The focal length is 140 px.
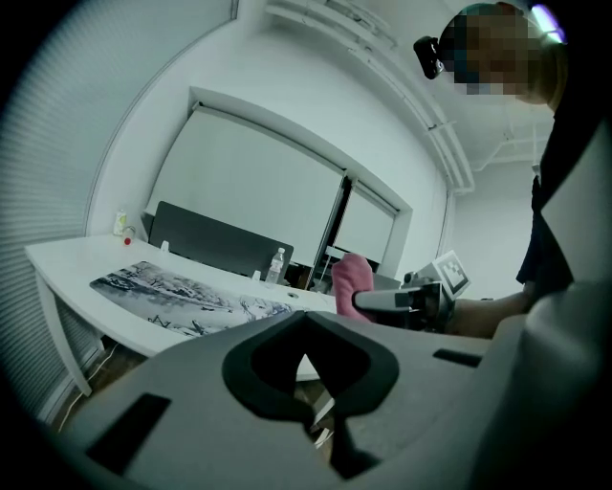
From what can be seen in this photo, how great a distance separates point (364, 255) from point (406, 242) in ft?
1.621

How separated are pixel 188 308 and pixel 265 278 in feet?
1.596

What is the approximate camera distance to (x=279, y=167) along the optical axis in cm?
95.2

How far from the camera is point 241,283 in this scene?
2.212 feet

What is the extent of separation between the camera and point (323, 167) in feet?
3.534

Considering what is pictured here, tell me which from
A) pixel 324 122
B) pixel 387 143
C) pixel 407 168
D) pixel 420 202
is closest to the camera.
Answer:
pixel 324 122

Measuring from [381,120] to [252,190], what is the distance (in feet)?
4.767

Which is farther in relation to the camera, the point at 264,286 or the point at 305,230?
the point at 305,230

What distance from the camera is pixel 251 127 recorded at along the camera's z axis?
0.831 meters

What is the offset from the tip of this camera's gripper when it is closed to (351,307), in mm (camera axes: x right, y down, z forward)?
(58, 40, 82)

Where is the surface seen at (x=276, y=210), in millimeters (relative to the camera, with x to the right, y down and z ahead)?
(-198, -229, 985)

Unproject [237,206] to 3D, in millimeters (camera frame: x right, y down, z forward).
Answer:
(-444, -240, 884)

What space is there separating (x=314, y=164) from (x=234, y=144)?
597 millimetres

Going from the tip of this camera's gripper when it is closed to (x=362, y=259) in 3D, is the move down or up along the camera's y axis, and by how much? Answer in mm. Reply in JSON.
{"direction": "up", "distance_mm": 26}

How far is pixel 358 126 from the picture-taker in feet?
3.283

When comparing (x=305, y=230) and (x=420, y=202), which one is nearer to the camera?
(x=305, y=230)

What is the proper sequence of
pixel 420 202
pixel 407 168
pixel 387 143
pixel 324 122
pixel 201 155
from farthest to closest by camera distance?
pixel 420 202 > pixel 407 168 > pixel 387 143 > pixel 324 122 > pixel 201 155

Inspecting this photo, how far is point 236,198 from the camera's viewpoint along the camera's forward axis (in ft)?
2.871

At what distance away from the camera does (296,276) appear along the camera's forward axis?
1416 millimetres

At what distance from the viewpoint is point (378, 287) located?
1140mm

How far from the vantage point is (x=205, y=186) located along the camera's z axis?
0.786 m

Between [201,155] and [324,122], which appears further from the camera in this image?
[324,122]

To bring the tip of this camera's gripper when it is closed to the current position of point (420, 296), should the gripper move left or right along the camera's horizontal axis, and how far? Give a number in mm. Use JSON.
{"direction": "right", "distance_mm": 156}

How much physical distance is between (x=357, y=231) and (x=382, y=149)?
2.682 feet

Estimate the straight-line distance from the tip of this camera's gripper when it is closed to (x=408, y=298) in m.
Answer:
0.148

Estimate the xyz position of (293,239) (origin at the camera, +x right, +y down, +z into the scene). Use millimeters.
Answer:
(-89, -22, 1058)

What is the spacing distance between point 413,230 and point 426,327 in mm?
1640
